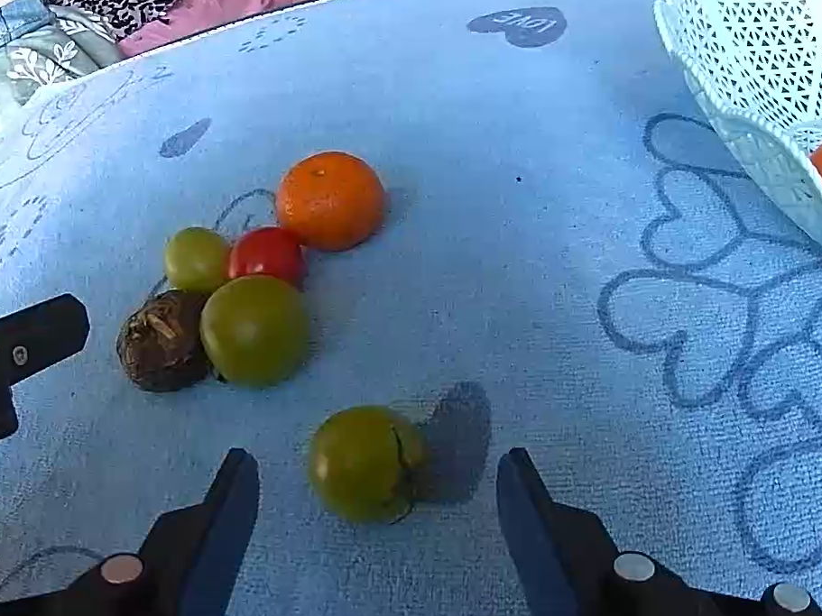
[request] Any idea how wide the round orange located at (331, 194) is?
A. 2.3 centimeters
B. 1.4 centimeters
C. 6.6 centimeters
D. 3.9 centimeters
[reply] D
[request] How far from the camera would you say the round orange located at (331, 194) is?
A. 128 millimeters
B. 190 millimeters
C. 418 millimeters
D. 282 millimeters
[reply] B
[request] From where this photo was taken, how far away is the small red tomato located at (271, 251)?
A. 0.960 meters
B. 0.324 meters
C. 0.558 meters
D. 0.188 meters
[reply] D
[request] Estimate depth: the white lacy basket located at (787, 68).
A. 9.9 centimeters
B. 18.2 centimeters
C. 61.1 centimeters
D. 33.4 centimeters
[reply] B
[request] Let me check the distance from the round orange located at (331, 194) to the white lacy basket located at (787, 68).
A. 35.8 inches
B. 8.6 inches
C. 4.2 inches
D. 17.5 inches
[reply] B
